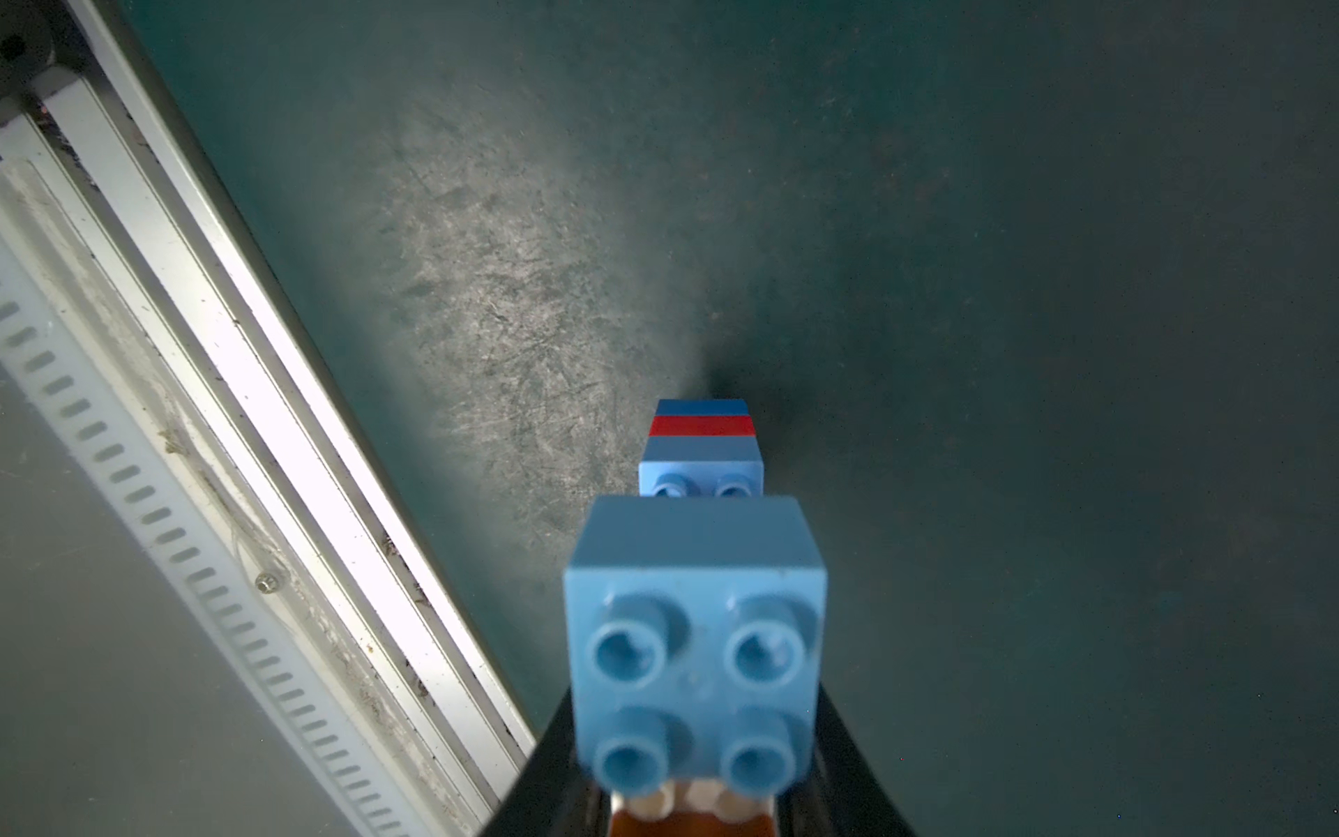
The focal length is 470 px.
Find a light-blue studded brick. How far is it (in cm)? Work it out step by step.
Location: (694, 582)
Edges: (569, 646), (820, 647)
Apparent size = √((820 − 569)² + (647 − 646)²) = 251 px
Physical size ≈ 3.1 cm
Depth = focal length × physical size ÷ apparent size = 470 × 3.1 ÷ 251 = 5.8 cm
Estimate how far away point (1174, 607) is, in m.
0.232
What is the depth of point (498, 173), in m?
0.189
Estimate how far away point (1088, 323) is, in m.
0.197
